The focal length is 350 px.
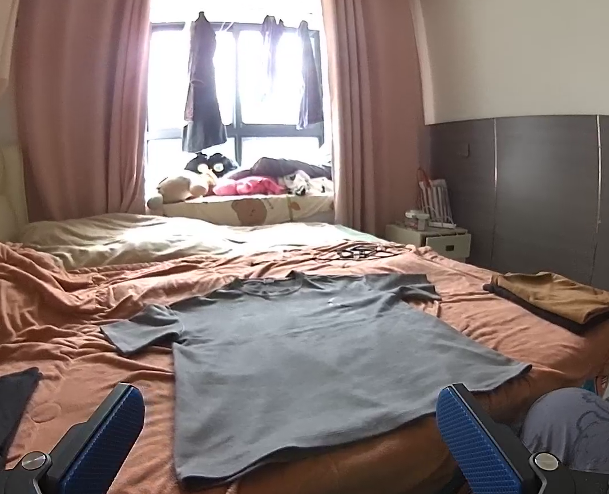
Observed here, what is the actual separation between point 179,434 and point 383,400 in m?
0.27

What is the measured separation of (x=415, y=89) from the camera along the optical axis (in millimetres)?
2167

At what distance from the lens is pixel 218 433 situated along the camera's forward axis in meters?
0.37

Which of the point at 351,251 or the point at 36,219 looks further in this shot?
the point at 36,219

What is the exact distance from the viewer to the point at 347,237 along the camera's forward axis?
5.444ft

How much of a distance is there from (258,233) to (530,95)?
5.450ft

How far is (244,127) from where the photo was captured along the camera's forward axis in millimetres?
2612

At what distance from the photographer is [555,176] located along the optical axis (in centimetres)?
143.5

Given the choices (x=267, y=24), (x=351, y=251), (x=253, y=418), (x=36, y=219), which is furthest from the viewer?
(x=267, y=24)

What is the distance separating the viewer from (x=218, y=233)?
5.079ft

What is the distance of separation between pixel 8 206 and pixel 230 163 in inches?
61.12

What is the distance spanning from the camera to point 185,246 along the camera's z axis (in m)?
1.26

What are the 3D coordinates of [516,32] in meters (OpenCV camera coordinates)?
(1.211, -1.253, 1.461)

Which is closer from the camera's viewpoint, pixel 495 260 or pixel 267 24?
pixel 495 260

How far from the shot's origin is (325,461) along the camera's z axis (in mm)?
328

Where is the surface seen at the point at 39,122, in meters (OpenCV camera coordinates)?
(-1.349, -0.694, 1.361)

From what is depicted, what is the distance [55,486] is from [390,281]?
967mm

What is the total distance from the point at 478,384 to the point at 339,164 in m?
1.73

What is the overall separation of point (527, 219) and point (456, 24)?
4.473 ft

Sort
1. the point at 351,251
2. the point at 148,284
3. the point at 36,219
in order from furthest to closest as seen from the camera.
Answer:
the point at 36,219 > the point at 351,251 > the point at 148,284

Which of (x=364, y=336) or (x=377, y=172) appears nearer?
(x=364, y=336)

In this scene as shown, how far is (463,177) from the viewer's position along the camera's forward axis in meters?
2.05

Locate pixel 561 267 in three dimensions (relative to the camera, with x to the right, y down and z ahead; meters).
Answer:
(1.312, 0.067, 1.444)
